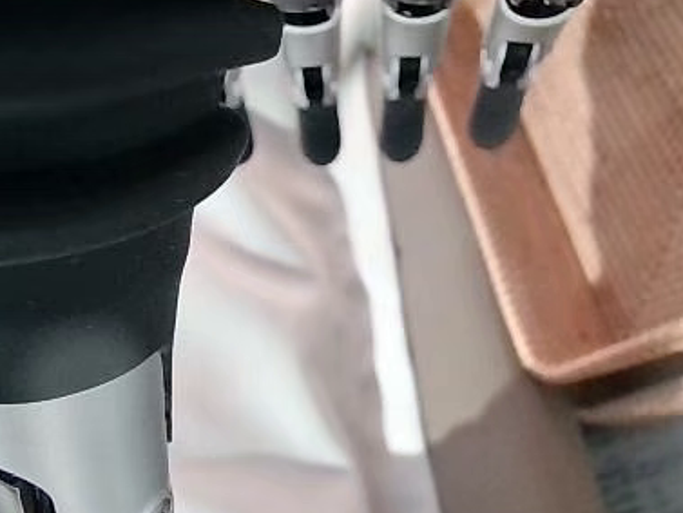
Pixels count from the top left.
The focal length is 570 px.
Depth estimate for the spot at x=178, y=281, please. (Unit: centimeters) Its depth is about 7.6 cm.
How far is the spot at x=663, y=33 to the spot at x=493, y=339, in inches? They're about 9.3 in apart.
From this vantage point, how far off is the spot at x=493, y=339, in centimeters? The depth is 35.5 cm.
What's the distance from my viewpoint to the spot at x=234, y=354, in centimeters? About 31.6 cm from the camera.
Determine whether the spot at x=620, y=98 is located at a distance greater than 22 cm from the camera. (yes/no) yes
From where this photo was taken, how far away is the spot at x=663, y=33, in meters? About 0.401 m.
